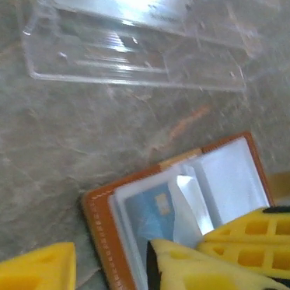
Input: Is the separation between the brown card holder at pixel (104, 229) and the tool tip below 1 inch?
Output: no
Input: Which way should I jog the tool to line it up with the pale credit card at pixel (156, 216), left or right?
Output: right
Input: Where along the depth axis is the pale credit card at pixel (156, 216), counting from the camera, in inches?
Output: 6.5
